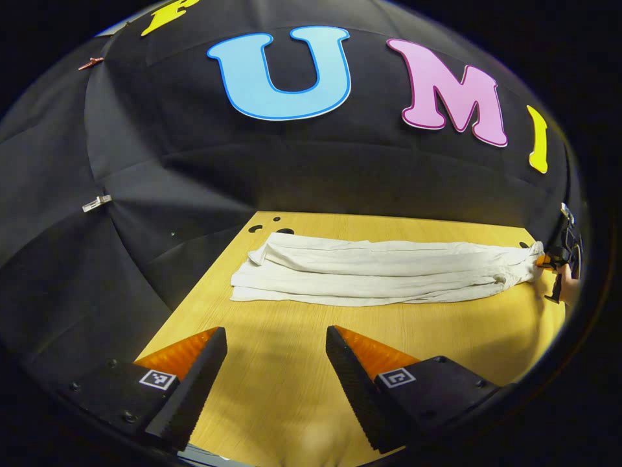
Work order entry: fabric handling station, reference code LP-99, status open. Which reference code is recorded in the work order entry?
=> The recorded reference code is LP-99.
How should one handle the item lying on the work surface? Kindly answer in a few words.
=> Pinch an edge and lift gently.
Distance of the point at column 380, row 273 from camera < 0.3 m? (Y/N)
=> N
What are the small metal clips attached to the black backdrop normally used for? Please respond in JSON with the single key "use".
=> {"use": "holding fabric or sheets of material in place"}
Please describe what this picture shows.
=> A wide-angle view shows a pale piece of cloth stretched across a wooden surface, with gripper jaws in the foreground and colourful letters on a black backdrop.
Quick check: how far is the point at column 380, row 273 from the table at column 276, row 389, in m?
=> 0.328 m
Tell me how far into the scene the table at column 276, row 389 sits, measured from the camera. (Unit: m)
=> 0.219 m
